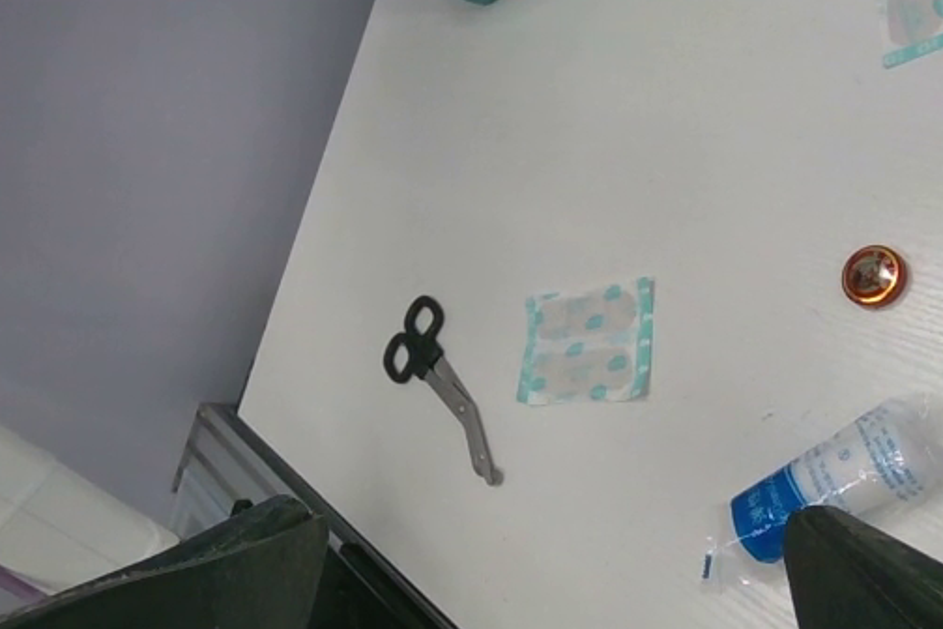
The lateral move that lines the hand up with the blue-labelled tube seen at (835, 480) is 109 millimeters right.
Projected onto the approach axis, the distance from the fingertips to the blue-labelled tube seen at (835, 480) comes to 104 millimeters.
